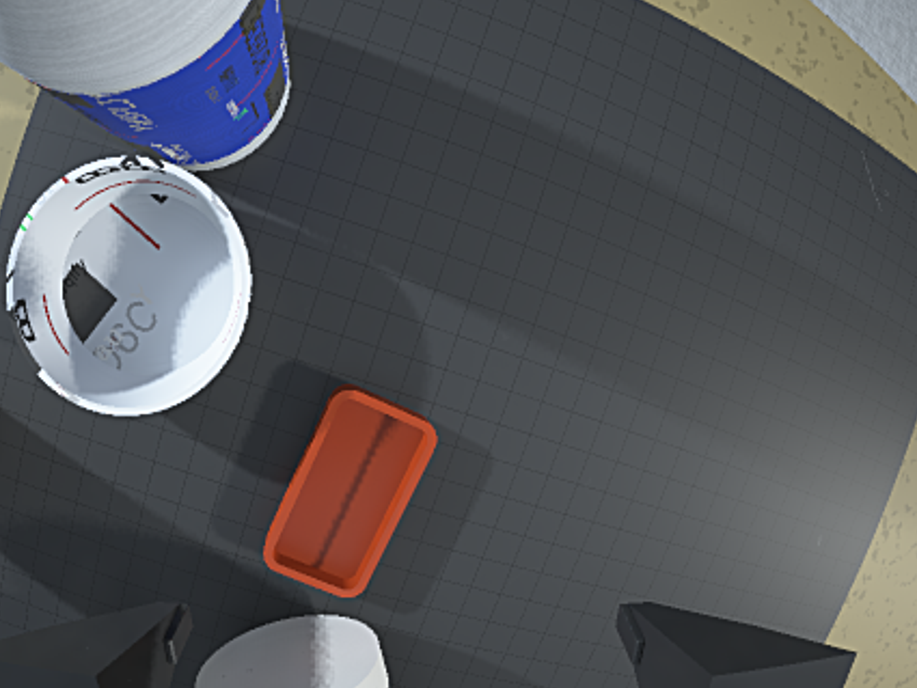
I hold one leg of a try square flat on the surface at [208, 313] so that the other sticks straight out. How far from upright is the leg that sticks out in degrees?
0 degrees
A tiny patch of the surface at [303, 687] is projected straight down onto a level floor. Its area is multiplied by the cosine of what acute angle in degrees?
90 degrees
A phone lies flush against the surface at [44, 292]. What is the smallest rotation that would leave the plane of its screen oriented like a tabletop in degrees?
75 degrees
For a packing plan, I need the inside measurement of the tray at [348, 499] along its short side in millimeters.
35 mm
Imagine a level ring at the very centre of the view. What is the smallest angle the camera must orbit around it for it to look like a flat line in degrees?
77 degrees
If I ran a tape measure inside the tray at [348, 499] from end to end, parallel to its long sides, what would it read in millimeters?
68 mm
